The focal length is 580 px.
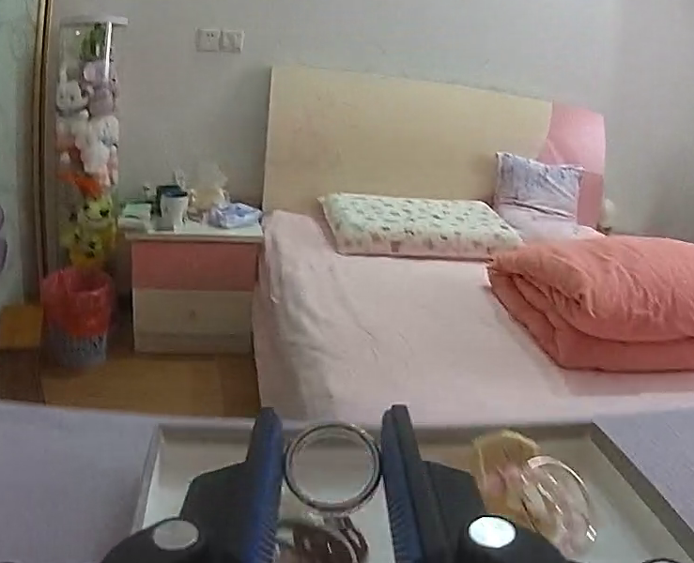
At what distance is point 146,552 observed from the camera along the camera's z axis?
0.07 meters

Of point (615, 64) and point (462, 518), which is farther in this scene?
point (615, 64)

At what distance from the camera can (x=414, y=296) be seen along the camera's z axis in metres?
1.57

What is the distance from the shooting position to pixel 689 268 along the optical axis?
129.6 centimetres

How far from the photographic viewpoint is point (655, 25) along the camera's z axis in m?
2.33

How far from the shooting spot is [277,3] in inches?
78.70

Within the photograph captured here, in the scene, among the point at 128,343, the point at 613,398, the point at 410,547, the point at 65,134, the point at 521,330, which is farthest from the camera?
the point at 128,343

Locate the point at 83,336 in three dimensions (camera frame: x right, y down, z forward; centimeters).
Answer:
(-86.8, 18.0, 175.8)

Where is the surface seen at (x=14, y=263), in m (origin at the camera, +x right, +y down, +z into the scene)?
(-1.158, -0.066, 1.778)

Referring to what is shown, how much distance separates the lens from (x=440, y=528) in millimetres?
80

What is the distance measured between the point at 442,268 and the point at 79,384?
1233 mm

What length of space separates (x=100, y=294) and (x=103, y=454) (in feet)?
5.13

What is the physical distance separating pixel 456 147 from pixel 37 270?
1.74 m

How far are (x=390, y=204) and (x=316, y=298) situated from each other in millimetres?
744

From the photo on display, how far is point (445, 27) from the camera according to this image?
7.069 feet

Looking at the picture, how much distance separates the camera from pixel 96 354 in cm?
181.3

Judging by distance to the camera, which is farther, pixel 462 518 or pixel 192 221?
pixel 192 221

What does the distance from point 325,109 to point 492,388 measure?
1.35 meters

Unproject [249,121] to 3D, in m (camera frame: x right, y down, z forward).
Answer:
(-0.371, -0.613, 2.131)

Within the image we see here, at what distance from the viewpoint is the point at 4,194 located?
163.7 centimetres

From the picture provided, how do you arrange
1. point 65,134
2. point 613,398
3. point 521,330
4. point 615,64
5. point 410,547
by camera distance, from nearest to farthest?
1. point 410,547
2. point 613,398
3. point 521,330
4. point 65,134
5. point 615,64

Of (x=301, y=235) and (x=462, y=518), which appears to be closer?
(x=462, y=518)

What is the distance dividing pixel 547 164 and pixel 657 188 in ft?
2.56
